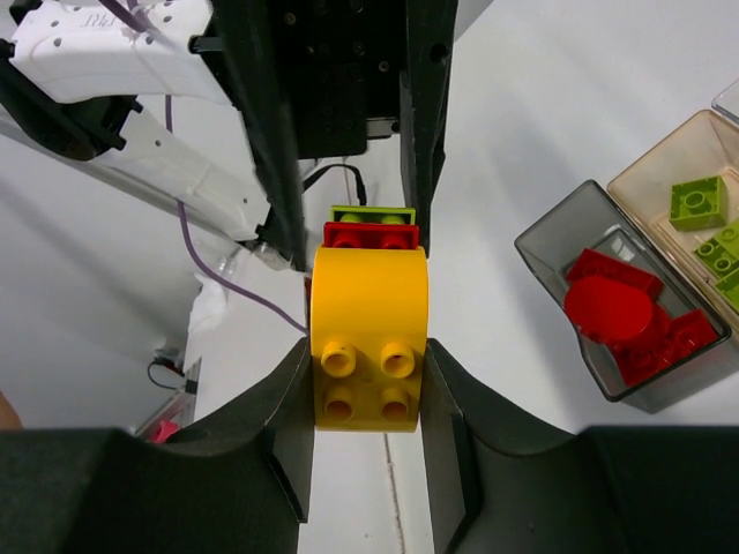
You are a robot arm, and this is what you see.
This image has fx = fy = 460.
Tell me how far into the scene the surface at (107, 230) sits, measured from the camera. Report lengths in m. Round it. Format: JSON Answer: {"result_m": 1.07}
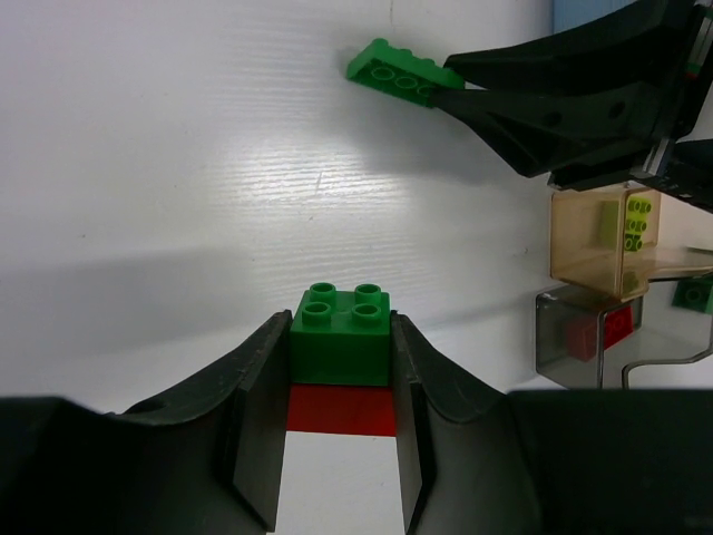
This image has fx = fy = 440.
Tell me how far into the scene the surface at (146, 475) sits, measured from the camera. Report lengths in m. Round it. Format: JSON Answer: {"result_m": 0.05}
